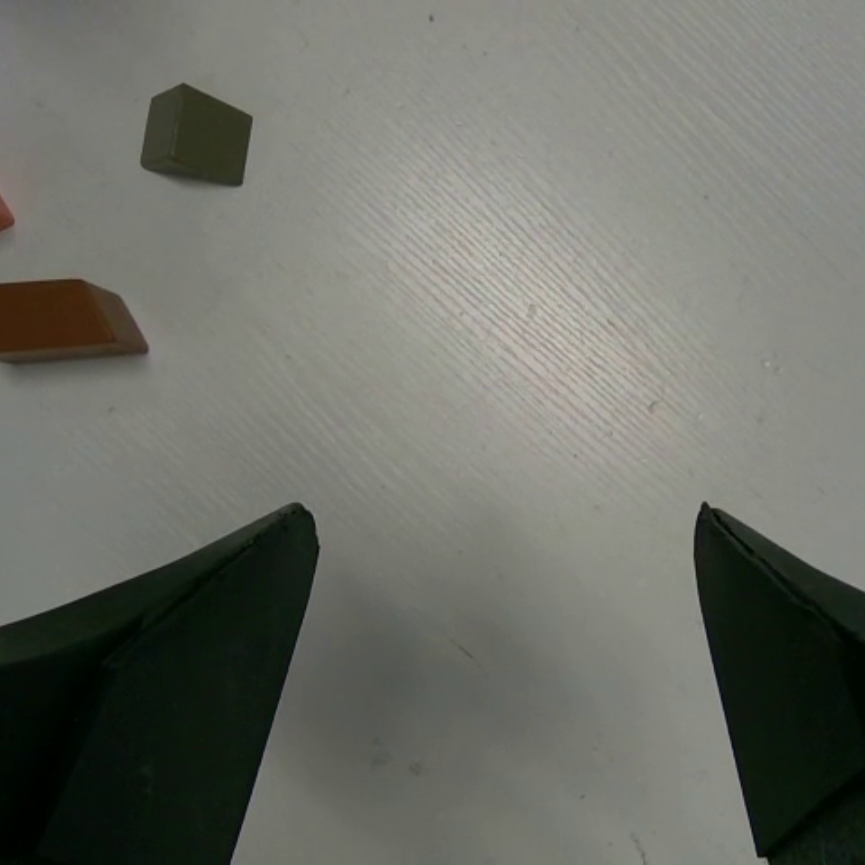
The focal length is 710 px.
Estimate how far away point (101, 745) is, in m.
0.075
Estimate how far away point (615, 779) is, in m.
0.299
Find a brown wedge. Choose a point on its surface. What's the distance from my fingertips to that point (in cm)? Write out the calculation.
Where the fingertips would meet: at (503, 522), depth ~ 14.9 cm
Brown wedge: at (51, 319), depth ~ 24.7 cm
Ahead = object depth - fingertip depth = 24.7 - 14.9 = 9.8 cm
Right of the fingertips ~ -16.5 cm
Down from the fingertips ~ -6.0 cm
Total distance = sqrt(ahead**2 + right**2 + down**2) = sqrt(9.8**2 + (-16.5)**2 + (-6.0)**2) = 20.1 cm
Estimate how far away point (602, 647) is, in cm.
29.8
